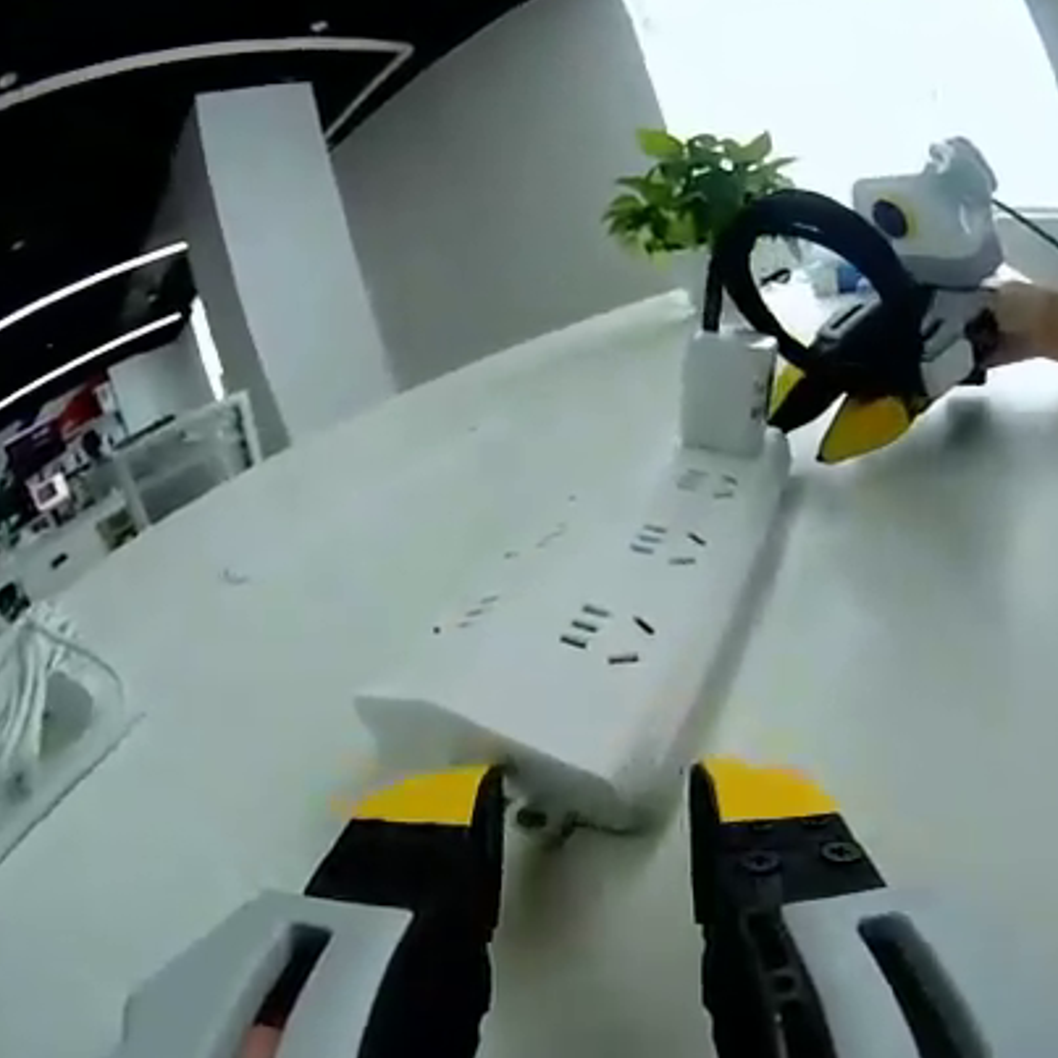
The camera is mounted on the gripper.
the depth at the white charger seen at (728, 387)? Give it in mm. around 218 mm
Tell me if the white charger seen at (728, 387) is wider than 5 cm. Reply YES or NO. NO
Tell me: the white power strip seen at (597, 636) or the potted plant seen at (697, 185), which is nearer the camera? the white power strip
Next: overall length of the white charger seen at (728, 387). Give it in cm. around 5 cm
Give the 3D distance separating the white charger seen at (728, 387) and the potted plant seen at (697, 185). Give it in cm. around 78 cm
